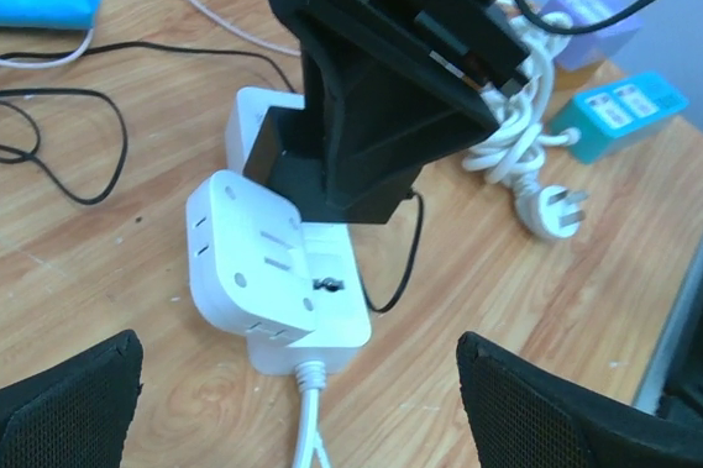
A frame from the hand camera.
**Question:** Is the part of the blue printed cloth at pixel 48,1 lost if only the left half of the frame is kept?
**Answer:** no

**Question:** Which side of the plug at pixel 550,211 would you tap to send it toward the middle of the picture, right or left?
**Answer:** right

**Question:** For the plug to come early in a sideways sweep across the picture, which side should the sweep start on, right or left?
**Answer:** right

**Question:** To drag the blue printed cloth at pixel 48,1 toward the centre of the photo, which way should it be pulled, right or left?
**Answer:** right

